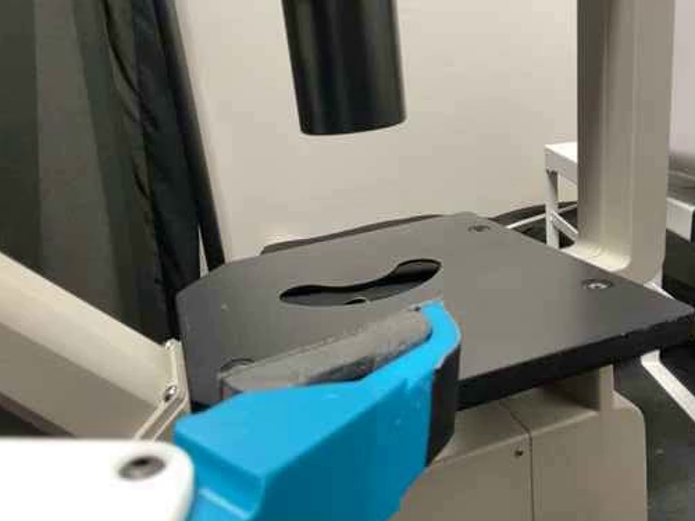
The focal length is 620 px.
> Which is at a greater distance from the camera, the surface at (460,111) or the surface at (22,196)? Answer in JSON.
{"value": "surface at (460,111)"}
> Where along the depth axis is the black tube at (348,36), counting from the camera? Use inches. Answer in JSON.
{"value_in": 9.1}
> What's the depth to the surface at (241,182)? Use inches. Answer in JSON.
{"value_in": 40.4}
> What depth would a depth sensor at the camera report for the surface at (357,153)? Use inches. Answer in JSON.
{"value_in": 39.3}
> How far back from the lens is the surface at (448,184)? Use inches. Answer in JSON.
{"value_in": 39.9}
